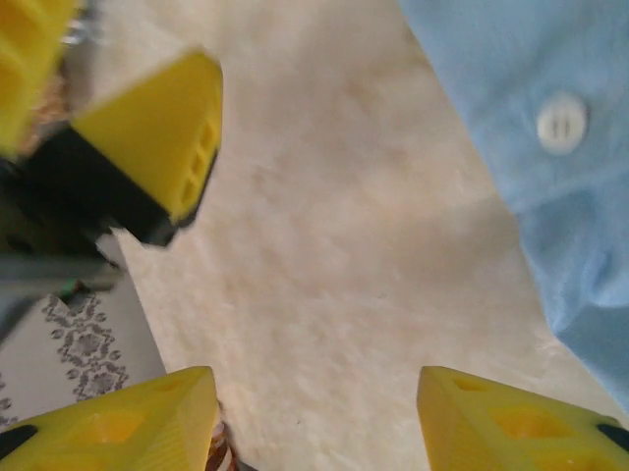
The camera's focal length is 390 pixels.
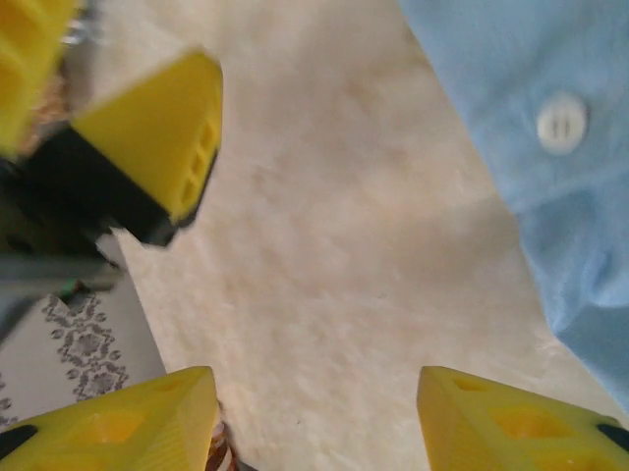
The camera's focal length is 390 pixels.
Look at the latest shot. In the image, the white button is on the right.
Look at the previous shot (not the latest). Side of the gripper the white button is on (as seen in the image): right
